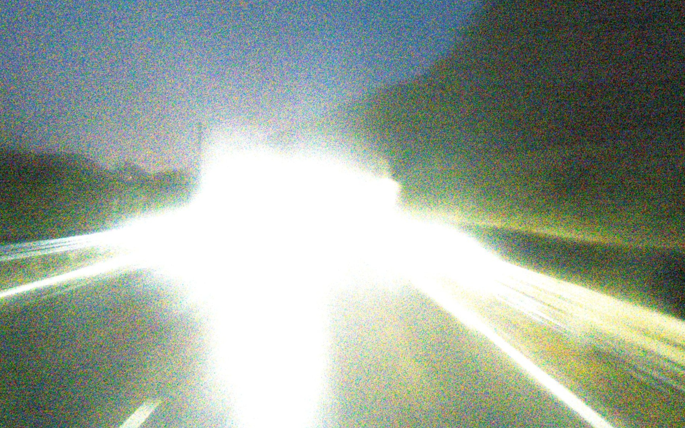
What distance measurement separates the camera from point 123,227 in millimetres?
22664

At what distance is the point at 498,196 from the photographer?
26.3m

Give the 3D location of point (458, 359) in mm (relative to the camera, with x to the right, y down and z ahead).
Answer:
(1200, 1430, 6703)

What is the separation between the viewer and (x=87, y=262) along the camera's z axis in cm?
1654

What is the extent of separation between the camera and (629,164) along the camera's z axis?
1734cm

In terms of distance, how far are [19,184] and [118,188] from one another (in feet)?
24.1

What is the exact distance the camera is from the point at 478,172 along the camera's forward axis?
3866 cm

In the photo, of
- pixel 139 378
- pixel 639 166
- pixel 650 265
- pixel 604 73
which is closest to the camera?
pixel 139 378

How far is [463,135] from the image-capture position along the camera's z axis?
6323 cm

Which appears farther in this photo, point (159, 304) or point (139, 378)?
point (159, 304)

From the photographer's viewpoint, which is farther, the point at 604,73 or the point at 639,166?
the point at 604,73

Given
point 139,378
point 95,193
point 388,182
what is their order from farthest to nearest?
point 388,182
point 95,193
point 139,378

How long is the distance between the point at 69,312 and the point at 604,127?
32.5 metres

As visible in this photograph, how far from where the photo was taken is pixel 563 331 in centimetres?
729

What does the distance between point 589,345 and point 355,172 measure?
33557 millimetres

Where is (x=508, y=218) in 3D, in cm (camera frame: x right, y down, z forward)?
(540, 15, 2096)

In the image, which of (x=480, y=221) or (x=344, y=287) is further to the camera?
(x=480, y=221)

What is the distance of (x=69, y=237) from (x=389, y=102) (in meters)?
25.0

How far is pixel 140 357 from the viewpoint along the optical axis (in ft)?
21.9

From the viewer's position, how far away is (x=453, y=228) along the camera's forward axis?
26485 mm

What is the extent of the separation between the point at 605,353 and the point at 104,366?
4.86m

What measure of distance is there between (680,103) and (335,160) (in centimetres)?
1949

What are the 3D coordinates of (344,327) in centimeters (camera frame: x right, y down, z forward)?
(3, 139, 834)
